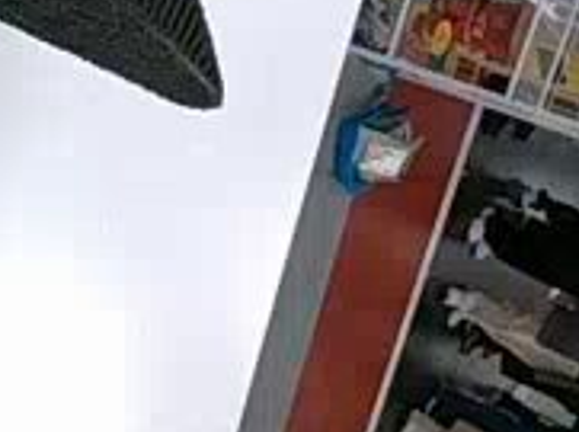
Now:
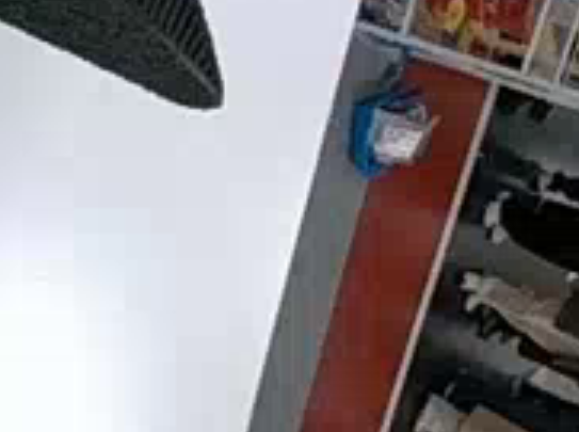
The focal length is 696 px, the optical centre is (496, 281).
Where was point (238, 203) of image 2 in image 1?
[226, 234]
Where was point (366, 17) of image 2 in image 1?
[356, 39]
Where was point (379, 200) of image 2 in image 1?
[364, 215]
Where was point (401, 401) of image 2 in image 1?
[383, 416]
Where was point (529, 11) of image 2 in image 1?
[515, 35]
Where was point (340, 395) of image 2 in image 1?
[321, 409]
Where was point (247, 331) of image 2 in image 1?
[232, 356]
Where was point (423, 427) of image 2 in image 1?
out of view
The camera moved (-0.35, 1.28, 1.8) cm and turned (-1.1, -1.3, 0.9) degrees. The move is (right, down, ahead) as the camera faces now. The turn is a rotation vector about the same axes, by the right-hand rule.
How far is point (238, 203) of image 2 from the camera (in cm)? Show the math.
Match in image 1: (226, 234)
Lens distortion: small
Corrected for the turn = (226, 234) rotated by (1.1, 1.3, -0.9) degrees = (243, 225)
Disparity in y = 225 − 203 = 22 px
Pixels from centre = 225 − 281 = -56 px
Depth = (focal length × move down − pixels from centre × move ahead) / disparity = (696 × 1.28 − (-56) × 1.8) / 22 = (890.88 − (-100.8)) / 22 = 991.68 / 22 = 45.1 cm
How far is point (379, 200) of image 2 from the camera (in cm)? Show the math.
Match in image 1: (364, 215)
Lens distortion: small
Corrected for the turn = (364, 215) rotated by (1.1, 1.3, -0.9) degrees = (379, 204)
Disparity in y = 204 − 200 = 4 px, too small to triangulate
Depth by eye ≈ 255.5 cm
